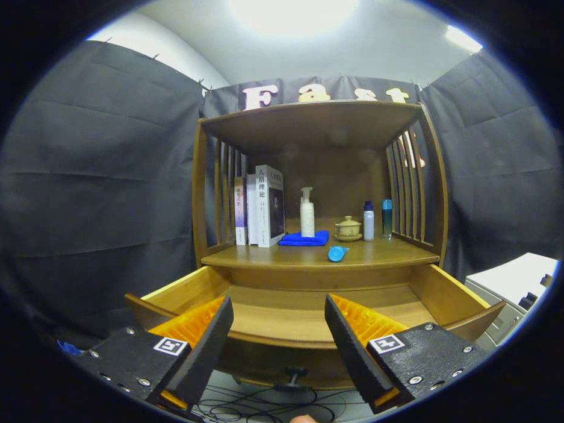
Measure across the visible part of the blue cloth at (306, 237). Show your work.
Real span ≈ 14.5 cm
Edges: (281, 239), (328, 237)
Apparent span = sqrt((328 - 281)^2 + (239 - 237)^2) = 47 px
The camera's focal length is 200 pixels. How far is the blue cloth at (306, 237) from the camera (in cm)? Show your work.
Depth = focal length * real span / apparent span = 200 * 14.5 / 47 = 61.7 cm
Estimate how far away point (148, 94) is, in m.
0.80
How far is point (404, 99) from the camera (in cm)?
104.9
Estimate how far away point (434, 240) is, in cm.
32.5
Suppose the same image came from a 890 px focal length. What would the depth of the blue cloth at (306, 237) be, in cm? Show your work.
Depth = focal length * real span / apparent span = 890 * 14.5 / 47 = 274.6 cm
